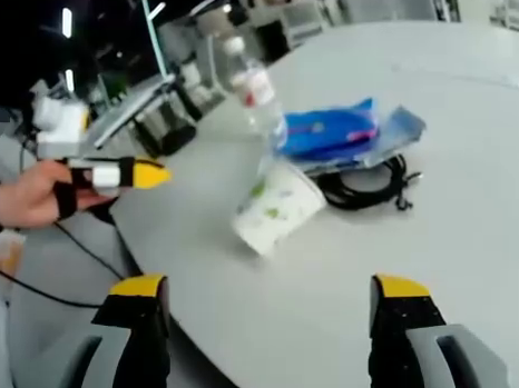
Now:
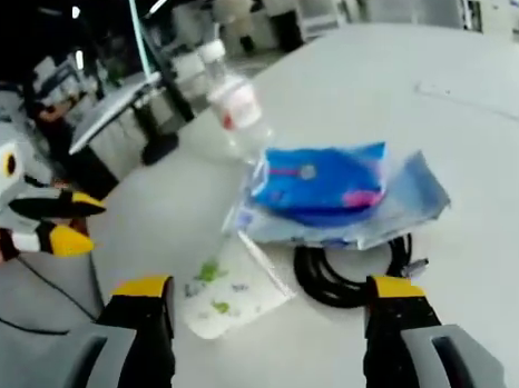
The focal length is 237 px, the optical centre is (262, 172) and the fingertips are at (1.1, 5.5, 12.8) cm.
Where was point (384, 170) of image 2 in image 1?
[375, 116]
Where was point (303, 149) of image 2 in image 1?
[313, 111]
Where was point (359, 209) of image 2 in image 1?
[361, 142]
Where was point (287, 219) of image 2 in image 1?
[308, 160]
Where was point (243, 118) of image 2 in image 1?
[262, 96]
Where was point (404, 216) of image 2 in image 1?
[395, 141]
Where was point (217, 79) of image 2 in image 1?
[239, 67]
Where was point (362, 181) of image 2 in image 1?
[359, 126]
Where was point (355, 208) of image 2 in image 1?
[358, 141]
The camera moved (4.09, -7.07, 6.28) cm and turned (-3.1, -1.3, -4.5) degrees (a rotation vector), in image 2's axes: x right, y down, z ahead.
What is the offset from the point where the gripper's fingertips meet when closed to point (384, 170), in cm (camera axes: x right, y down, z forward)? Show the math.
In image 1: (375, 116)
Lens distortion: too large to triangulate
Estimated depth ≈ 18.9 cm
Right of the camera ≈ 10.8 cm
Down from the camera ≈ -0.2 cm
From the fingertips = (right, down, depth) - fingertips = (10.8, -0.2, 18.9) - (1.1, 5.5, 12.8) = (9.7, -5.7, 6.1) cm
Is that point where the fingertips would close? no
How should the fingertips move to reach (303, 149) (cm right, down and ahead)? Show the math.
In image 1: (313, 111)
Lens distortion: small
Without the rotation = (313, 111) rotated by (3.1, 1.3, 4.5) degrees = (325, 101)
Parallax in y = 101 - 149 = -48 px
Pixels from centre = 101 - 172 = -71 px
Depth = (focal length × move down - pixels from centre × move ahead) / parallax = (237 × (-7.07) - (-71) × 6.28) / (-48) = (-1675.59 - (-445.88)) / (-48) = -1229.71 / (-48) = 25.6 cm
Right of the camera = (x - centre x) × depth / focal length = (303 - 262) × 25.6 / 237 = 4.4 cm
Down from the camera = (y - centre y) × depth / focal length = (149 - 172) × 25.6 / 237 = -2.5 cm
From the fingertips = (right, down, depth) - fingertips = (4.4, -2.5, 25.6) - (1.1, 5.5, 12.8) = (3.3, -8.0, 12.8) cm
Is that point where the fingertips would close? no
